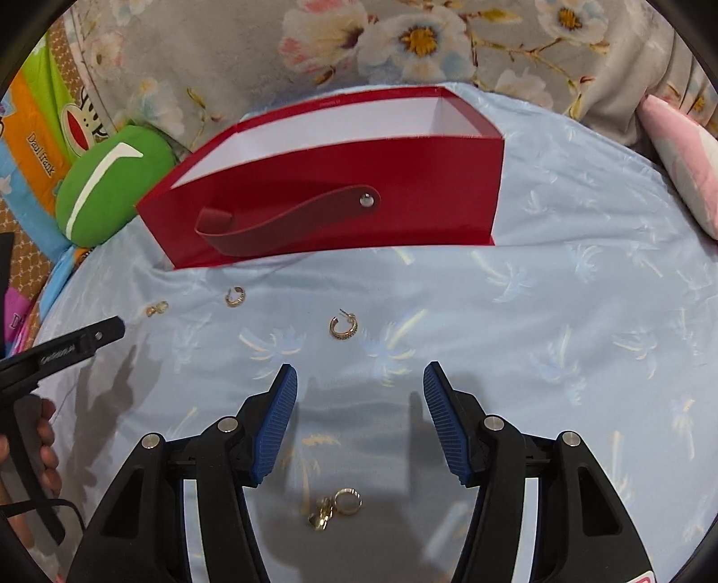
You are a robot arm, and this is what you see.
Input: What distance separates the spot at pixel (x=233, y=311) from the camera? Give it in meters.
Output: 0.203 m.
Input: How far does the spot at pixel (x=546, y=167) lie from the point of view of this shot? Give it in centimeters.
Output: 27.6 cm.
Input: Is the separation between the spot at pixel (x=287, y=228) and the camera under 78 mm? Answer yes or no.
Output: No.
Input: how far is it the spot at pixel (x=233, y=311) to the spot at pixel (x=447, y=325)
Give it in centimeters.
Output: 15.8 cm.
